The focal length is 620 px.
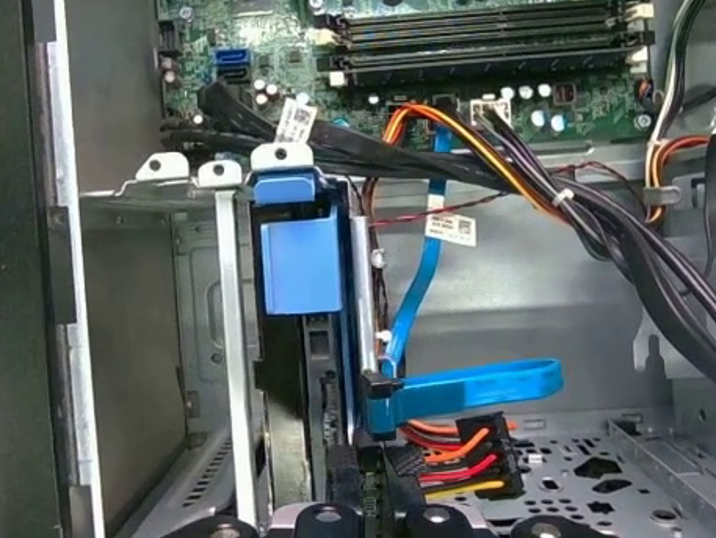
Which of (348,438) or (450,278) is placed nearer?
(348,438)

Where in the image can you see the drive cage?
(140, 323)

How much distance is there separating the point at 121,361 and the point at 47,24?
5.14 inches

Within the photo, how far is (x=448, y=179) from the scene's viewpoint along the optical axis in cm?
26.4

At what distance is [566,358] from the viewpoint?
336 mm

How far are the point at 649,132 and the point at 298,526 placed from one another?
27.8 centimetres

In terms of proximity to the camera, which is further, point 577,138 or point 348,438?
point 577,138

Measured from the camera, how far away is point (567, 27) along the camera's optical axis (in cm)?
29.8

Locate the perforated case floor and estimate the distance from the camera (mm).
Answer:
(649, 480), 272 mm

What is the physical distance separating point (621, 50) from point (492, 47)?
58 mm

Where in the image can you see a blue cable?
(477,386)

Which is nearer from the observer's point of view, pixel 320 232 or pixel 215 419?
pixel 320 232

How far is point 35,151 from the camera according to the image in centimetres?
15.9

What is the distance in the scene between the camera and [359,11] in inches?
12.11

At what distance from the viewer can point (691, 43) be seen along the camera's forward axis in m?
0.31

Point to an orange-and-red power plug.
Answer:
[461, 450]

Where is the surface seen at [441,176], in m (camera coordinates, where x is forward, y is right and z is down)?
(0.263, 0.035, -0.039)

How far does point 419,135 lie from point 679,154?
11.8cm

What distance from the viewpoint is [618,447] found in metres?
0.31

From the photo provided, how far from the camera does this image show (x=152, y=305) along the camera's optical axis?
0.29 metres

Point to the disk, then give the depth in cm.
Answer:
[301, 262], 17.5 cm

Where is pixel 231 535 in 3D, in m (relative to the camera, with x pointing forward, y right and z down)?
(0.103, -0.021, 0.044)
